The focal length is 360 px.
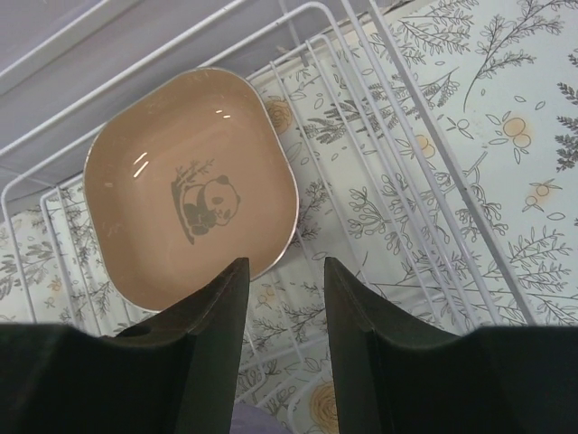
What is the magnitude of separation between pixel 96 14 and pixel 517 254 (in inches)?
11.00

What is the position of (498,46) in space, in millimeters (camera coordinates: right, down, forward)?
(135, -113, 227)

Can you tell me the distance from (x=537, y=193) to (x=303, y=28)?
7.35 inches

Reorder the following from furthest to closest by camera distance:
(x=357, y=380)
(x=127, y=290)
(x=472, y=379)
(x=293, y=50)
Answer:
(x=293, y=50) → (x=127, y=290) → (x=357, y=380) → (x=472, y=379)

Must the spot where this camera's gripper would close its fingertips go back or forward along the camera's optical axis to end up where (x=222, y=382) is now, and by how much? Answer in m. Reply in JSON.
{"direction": "back", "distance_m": 0.057}

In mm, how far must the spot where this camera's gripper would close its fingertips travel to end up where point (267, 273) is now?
111

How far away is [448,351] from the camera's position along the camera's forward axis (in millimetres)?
41

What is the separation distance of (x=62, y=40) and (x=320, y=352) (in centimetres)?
24.5

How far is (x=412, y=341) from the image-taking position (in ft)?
0.22

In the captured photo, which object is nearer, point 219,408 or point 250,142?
point 219,408

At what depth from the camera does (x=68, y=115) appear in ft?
0.78

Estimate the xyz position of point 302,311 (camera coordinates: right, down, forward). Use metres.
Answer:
(0.009, 0.064, 0.251)

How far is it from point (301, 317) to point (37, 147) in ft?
0.75

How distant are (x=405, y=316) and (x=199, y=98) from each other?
21.2cm

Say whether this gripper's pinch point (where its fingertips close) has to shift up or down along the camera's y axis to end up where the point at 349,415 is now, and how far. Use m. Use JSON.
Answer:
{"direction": "down", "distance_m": 0.030}

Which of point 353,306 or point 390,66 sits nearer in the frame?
point 353,306

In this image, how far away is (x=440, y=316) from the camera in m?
0.23

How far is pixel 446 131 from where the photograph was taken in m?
0.23

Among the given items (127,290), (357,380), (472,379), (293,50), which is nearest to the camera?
(472,379)

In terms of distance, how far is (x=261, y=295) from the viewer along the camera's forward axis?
0.26 metres

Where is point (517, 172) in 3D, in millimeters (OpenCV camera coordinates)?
(144, -31, 222)

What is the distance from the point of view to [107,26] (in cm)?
19.3

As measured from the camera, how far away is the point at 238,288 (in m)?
0.12

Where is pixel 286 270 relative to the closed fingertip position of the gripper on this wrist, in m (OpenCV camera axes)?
(0.000, 0.016, 0.105)

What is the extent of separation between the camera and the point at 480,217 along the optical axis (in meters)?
0.22

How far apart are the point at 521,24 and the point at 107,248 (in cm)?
30.9

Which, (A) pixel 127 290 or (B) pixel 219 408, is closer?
(B) pixel 219 408
